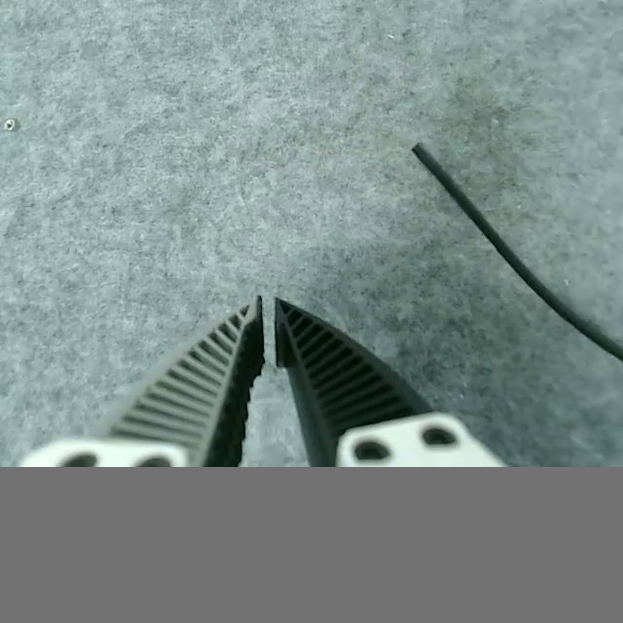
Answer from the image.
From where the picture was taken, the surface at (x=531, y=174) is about 6.7 inches away.
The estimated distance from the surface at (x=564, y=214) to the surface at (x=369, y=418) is 5.0 inches.
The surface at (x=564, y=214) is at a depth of 6.5 inches.
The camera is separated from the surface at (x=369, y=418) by 3.2 inches.
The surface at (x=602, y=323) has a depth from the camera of 6.1 inches.
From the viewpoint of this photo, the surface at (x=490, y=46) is 7.3 inches away.
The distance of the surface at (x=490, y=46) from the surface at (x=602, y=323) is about 4.6 inches.
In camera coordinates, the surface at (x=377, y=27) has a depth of 7.6 inches.
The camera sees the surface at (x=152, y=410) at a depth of 3.3 inches.
